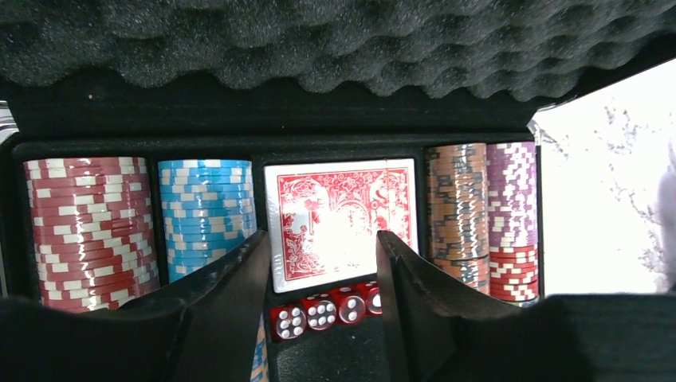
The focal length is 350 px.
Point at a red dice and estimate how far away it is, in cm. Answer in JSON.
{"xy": [317, 304], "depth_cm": 18.3}
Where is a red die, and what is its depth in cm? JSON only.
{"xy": [287, 316], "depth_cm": 17.5}
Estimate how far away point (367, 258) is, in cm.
19.6
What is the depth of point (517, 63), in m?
0.175
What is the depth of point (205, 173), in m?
0.138
